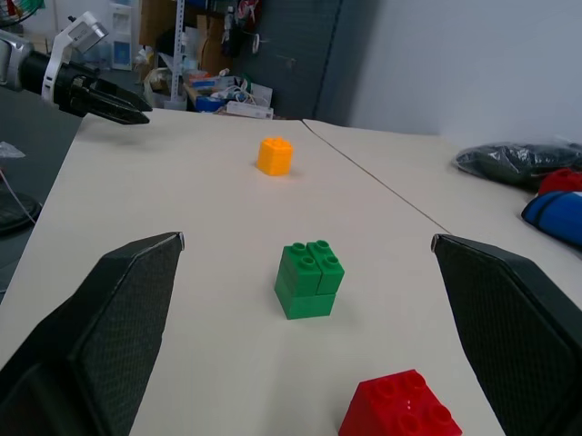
Prompt: How far does the green cube located at (309, 278) lie from the point of view of this shot in inches? Roughly is fine.
Response: Roughly 9 inches

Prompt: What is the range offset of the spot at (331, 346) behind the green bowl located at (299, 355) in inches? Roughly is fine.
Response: No green bowl visible

Prompt: Do you have the red cube in sight? (yes/no)
Response: Yes

